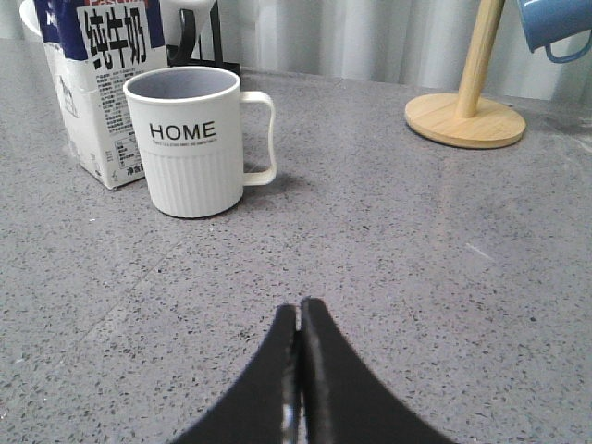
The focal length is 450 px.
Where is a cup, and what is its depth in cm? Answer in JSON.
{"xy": [183, 106], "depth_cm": 30.0}
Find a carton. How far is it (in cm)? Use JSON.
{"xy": [99, 42], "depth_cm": 32.9}
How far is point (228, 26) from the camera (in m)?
0.737
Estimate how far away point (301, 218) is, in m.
0.358
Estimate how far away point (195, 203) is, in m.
0.346
